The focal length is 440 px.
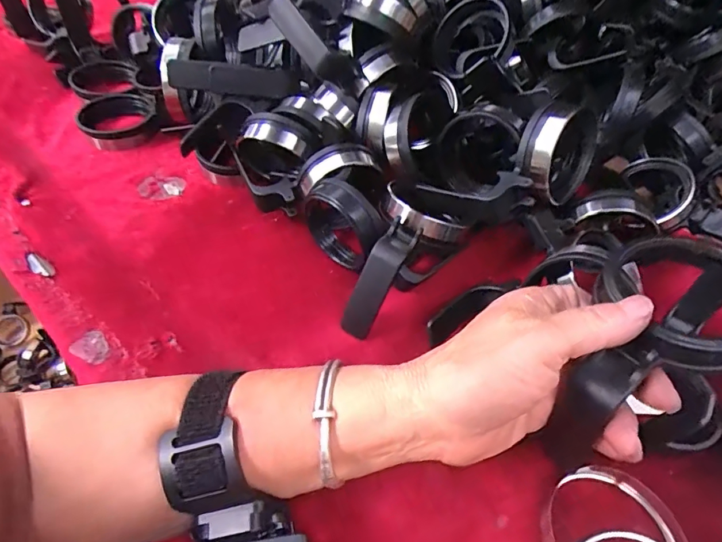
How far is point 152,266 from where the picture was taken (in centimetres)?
34.8

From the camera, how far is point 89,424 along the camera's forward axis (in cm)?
20.5

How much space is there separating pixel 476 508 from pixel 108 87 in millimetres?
527

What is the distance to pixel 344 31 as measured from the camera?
363 millimetres

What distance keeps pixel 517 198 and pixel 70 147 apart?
1.411ft

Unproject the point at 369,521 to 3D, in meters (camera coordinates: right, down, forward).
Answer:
(0.005, 0.136, 0.241)

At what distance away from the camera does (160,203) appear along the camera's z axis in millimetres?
397

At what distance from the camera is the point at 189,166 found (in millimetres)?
424

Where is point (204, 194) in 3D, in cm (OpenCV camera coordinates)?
(-14.2, -6.9, 40.3)

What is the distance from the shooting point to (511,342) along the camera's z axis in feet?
0.580

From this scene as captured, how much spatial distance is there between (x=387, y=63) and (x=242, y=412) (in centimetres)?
28.4

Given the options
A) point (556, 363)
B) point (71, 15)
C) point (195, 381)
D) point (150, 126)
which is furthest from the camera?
point (71, 15)

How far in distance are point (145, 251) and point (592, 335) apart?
0.324 meters

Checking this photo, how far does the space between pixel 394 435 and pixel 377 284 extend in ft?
0.389

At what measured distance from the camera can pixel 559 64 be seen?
450 mm

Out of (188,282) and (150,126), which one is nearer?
(188,282)

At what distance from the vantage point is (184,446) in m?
0.193

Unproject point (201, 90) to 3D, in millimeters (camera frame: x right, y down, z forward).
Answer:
(-140, -159, 390)

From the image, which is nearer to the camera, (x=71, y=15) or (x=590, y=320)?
(x=590, y=320)

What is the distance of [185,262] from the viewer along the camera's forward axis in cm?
35.2

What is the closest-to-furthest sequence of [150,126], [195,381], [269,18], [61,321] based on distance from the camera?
[195,381], [61,321], [269,18], [150,126]

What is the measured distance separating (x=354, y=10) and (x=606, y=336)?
1.035ft

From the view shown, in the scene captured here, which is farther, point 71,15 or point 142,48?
point 71,15
